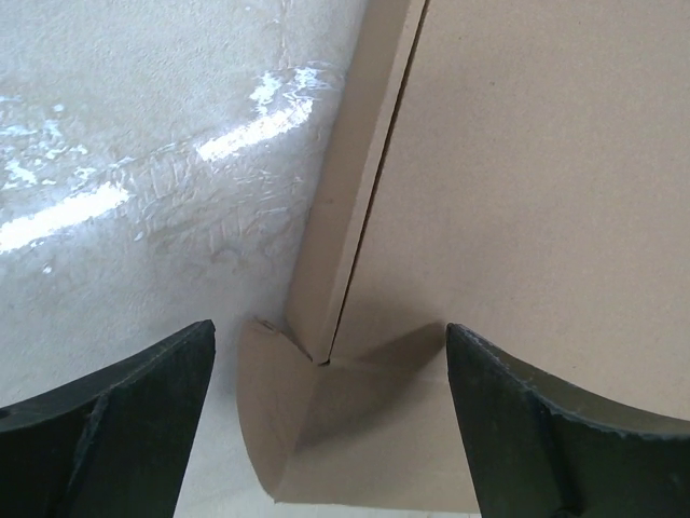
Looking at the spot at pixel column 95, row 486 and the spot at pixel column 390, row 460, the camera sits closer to the spot at pixel column 95, row 486.
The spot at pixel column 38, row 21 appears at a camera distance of 15.1 cm.
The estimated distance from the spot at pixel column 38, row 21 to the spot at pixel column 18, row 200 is 6.5 cm.
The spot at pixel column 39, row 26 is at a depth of 15.1 cm.
